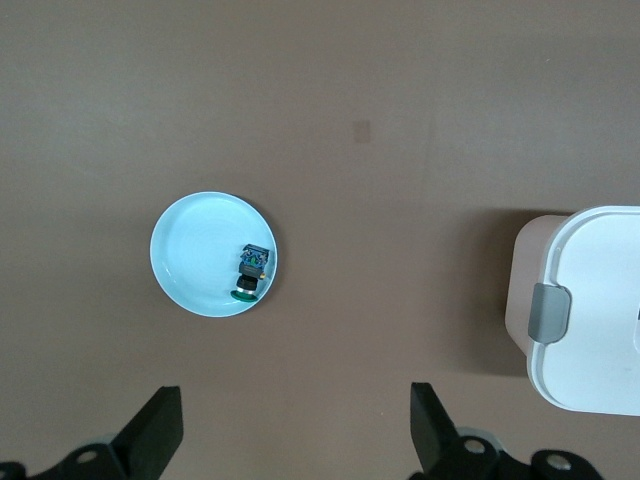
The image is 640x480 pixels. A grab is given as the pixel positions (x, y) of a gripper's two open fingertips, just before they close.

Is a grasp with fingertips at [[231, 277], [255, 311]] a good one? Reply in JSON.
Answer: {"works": true}

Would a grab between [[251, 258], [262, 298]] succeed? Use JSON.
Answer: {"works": false, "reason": "finger_hits_object"}

